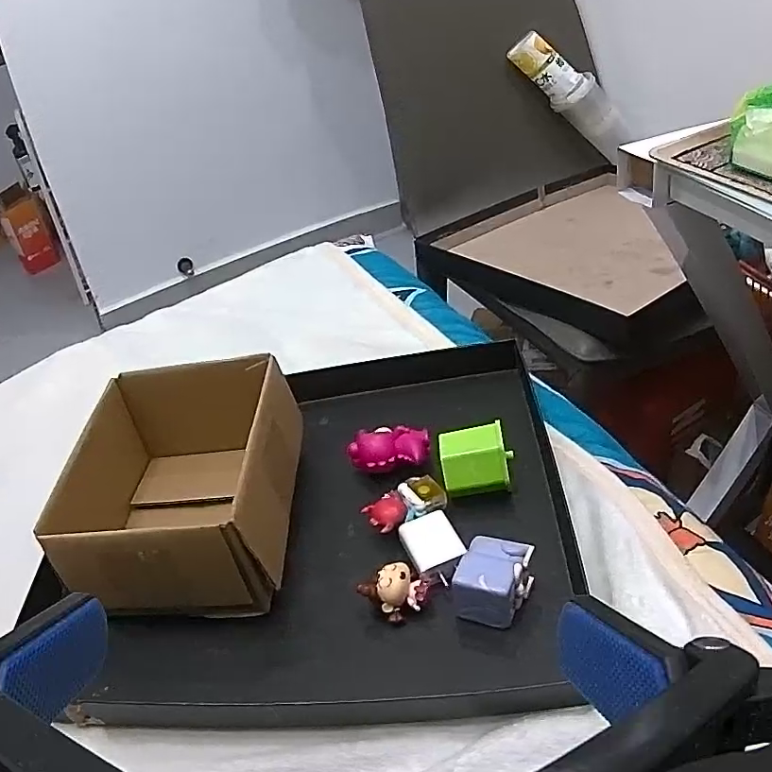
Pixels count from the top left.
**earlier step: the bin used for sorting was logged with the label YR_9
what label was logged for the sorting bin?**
the sorting bin was logged with the label YR_9.

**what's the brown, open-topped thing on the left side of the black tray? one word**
box

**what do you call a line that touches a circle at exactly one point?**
a line that touches a circle at exactly one point is called a tangent.

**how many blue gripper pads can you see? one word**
two

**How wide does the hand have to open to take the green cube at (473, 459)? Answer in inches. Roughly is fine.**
2 inches

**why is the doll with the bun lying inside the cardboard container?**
it isn't, it's on the black tray

